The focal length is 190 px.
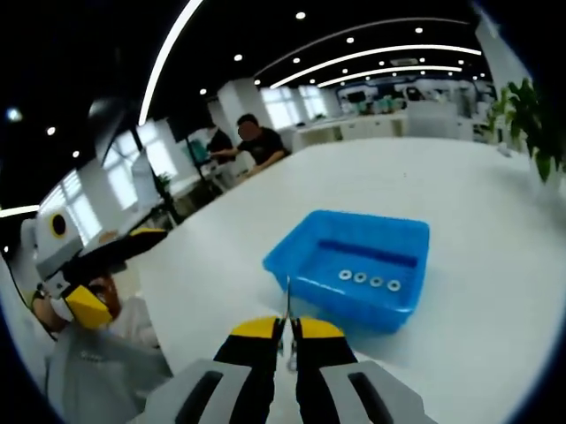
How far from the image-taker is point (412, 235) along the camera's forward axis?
0.186m

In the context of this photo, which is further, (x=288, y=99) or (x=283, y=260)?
(x=288, y=99)

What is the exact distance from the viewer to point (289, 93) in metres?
4.579

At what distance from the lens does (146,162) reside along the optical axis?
0.583m

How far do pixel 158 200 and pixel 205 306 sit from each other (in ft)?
1.967

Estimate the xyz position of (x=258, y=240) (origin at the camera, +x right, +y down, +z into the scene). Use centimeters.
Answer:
(-5.3, 2.9, 36.7)

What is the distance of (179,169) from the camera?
335.5 cm

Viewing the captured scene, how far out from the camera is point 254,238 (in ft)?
1.241

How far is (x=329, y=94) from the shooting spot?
5.109 m

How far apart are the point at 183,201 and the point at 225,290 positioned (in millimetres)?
2528

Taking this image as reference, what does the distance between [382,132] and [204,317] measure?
2617 millimetres

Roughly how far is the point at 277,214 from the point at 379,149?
54.6 centimetres

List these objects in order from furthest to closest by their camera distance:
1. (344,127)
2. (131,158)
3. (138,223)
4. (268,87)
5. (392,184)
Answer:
1. (268,87)
2. (131,158)
3. (344,127)
4. (138,223)
5. (392,184)

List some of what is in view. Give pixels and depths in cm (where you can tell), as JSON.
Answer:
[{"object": "tweezers", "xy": [287, 301]}, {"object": "container", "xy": [354, 260], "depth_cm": 23.7}]

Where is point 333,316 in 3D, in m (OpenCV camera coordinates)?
(0.053, 0.099, 0.183)

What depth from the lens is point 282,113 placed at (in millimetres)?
4556

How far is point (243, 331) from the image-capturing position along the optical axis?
0.257 ft

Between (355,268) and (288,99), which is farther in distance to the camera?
(288,99)
